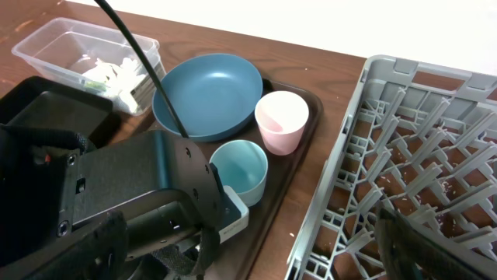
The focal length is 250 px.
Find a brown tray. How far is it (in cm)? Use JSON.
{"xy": [231, 265], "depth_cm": 33.2}
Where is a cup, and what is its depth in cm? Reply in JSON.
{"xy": [282, 109], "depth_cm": 38.6}
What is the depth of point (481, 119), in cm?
35.4
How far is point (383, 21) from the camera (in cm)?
44.9
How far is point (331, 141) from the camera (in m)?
0.418
